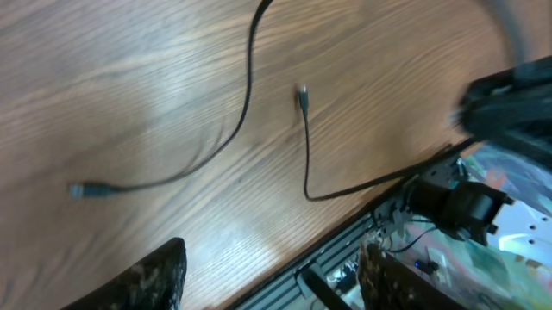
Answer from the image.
Between the spot at (x=191, y=193) and the spot at (x=442, y=243), the one that lies farther from the camera is the spot at (x=442, y=243).
From the lens, the metal rail located at (x=346, y=250) is about 48.5cm away.
The spot at (x=343, y=110) and the spot at (x=15, y=58) differ in depth, and the closer of them is the spot at (x=15, y=58).
